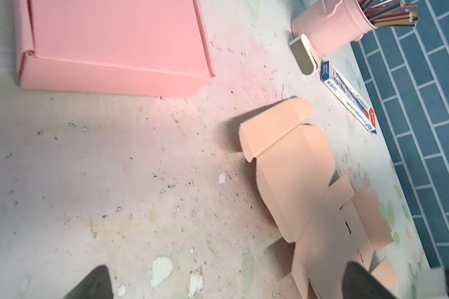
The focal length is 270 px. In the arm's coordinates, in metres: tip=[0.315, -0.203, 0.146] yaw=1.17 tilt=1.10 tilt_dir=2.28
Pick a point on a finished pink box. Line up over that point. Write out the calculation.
Finished pink box: at (112, 29)
Spot straight below the gripper: (92, 271)
Offset right in the picture ~ -0.032 m, ignoring height (the point only appears right of the landing spot because of the viewpoint)
Offset up in the picture ~ 0.156 m
Picture right, in the arm's axes = (cos(yaw), sin(yaw)) = (cos(1.17), sin(1.17)) = (0.390, 0.921)
Picture up, in the arm's axes = (-sin(yaw), cos(yaw)) = (-0.921, 0.390)
Move = offset right * picture right + offset up * picture up = -0.032 * (0.390, 0.921) + 0.156 * (-0.921, 0.390) = (-0.156, 0.031) m
New position = tip + move = (0.315, -0.203) + (-0.156, 0.031) = (0.159, -0.172) m
Length of the move = sqrt((-0.156)**2 + 0.031**2) = 0.159 m
Lined up already (within 0.02 m)? 0.159 >= 0.02, so no
